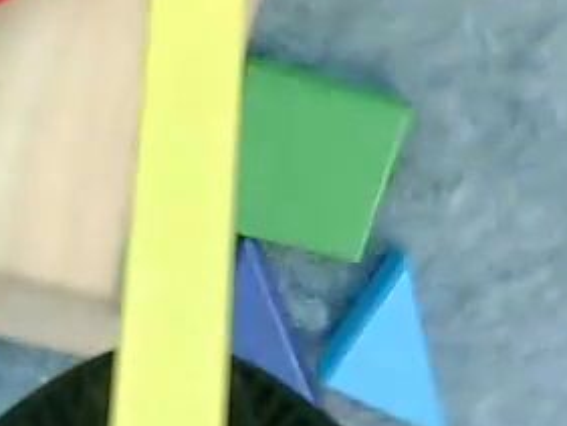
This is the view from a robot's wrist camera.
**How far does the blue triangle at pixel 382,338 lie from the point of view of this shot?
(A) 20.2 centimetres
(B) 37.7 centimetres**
(A) 20.2 centimetres

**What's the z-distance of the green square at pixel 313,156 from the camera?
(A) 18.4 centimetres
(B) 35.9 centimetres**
(A) 18.4 centimetres

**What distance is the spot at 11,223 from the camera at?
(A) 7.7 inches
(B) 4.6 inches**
(A) 7.7 inches

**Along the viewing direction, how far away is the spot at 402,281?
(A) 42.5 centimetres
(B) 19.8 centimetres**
(B) 19.8 centimetres

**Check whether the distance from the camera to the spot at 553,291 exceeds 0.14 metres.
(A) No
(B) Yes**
(B) Yes

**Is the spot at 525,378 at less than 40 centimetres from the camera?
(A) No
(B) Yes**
(B) Yes

